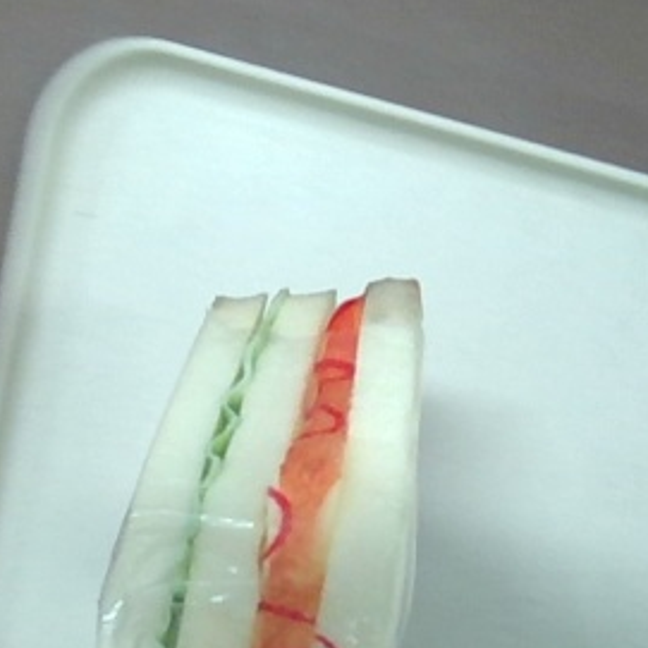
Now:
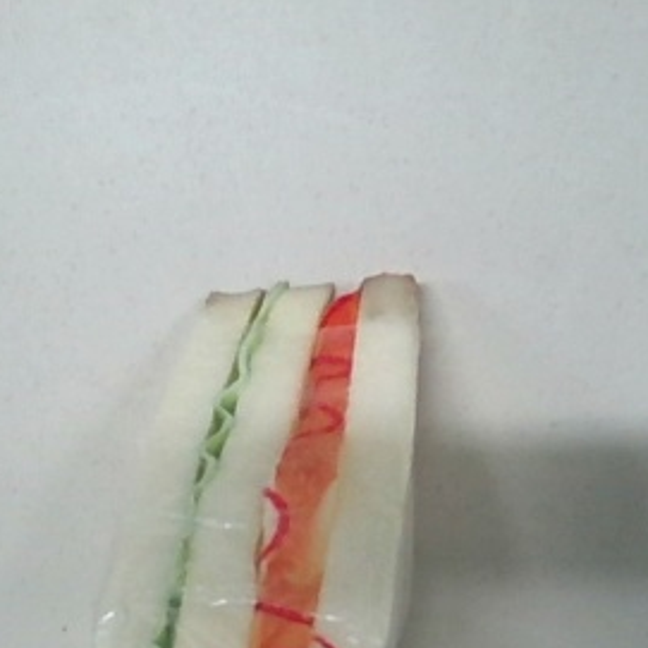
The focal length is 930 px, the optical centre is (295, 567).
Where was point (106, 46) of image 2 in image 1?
[324, 263]
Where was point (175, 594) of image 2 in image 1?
moved
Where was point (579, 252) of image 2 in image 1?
[583, 476]
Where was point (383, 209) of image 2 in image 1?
[471, 415]
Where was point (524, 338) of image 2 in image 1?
[535, 519]
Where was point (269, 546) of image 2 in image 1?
moved
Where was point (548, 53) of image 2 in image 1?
[595, 356]
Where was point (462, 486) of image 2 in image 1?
[471, 600]
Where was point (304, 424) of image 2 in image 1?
moved
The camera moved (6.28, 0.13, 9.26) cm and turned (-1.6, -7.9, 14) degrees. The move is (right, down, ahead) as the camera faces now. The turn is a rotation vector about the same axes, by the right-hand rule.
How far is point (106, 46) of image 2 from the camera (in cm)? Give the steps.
Match in image 1: (324, 263)
Lens distortion: small
Without the rotation = (324, 263) rotated by (1.6, 7.9, -14) degrees = (374, 218)
Disparity in x = 374 − 106 = 268 px
Pixels from centre = 374 − 295 = 79 px
Depth = (focal length × move right − pixels from centre × move ahead) ÷ disparity = (930 × 6.28 − 79 × 9.26) ÷ 268 = (5840.4 − 731.54) ÷ 268 = 5108.86 ÷ 268 = 19.1 cm
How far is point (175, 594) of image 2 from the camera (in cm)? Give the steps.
Match in image 1: it moved, so can't triangulate
Depth by eye ≈ 14.7 cm
